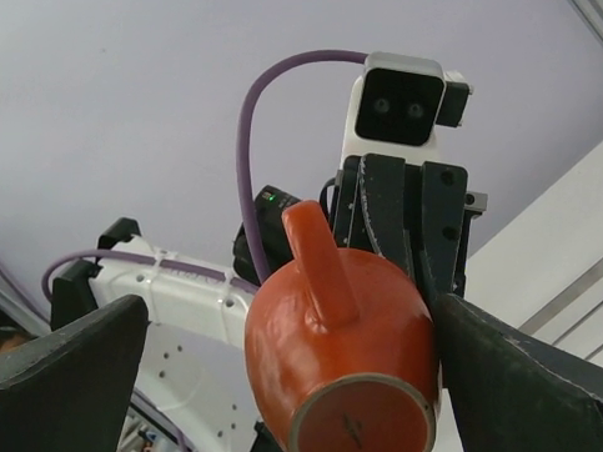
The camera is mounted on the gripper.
The distance between the lens and pixel x=480, y=324 is eleven centimetres.
The distance from the camera to pixel x=105, y=401 is eleven centimetres.
The picture puts the cup at x=340, y=357 at a depth of twelve centimetres.
In the real scene, pixel x=105, y=401 and the cup at x=340, y=357 are separated by six centimetres, point to point.
Between pixel x=383, y=234 and pixel x=46, y=189, the greater distance from the camera belongs to pixel x=46, y=189.
Between pixel x=78, y=165 and pixel x=473, y=315, the one more in the foreground is pixel x=473, y=315.
